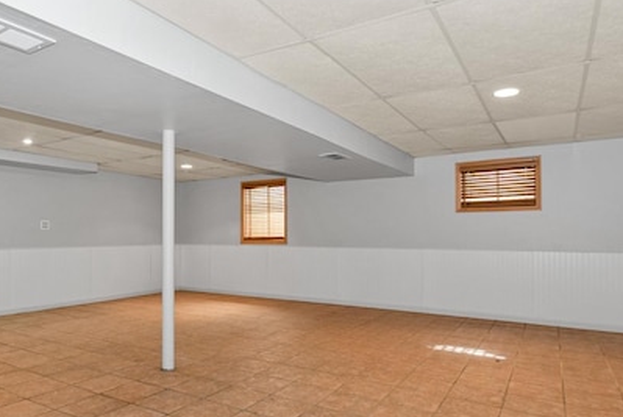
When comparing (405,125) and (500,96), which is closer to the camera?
(500,96)

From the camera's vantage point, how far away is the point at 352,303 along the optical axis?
27.3ft

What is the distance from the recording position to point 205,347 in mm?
5044

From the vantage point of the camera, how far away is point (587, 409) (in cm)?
370

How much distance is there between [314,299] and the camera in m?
8.67

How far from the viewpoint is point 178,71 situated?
2.90 m

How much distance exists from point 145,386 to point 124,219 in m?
6.17

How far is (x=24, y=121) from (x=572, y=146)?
734cm

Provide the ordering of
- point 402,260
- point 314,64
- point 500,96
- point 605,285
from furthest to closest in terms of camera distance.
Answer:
point 402,260, point 605,285, point 500,96, point 314,64

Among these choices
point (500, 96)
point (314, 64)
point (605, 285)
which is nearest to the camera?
point (314, 64)

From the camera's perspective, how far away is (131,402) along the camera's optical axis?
3.30 m

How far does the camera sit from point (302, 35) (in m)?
3.13

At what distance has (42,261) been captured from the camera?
24.0ft

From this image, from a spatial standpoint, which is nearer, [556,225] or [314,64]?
[314,64]

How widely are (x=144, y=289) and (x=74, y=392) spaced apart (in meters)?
6.22

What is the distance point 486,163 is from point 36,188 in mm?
7656

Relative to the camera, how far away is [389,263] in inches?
317

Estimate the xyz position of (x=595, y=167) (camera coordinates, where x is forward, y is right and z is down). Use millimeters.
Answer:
(6909, 3864, -542)

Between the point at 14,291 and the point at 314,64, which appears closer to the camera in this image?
the point at 314,64

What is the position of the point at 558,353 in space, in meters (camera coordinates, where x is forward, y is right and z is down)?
(5.37, 2.68, 1.63)

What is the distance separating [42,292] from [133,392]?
503 centimetres

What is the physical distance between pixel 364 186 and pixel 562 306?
3492 millimetres

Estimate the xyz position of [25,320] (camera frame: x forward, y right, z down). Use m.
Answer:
(6.23, -4.45, 1.75)
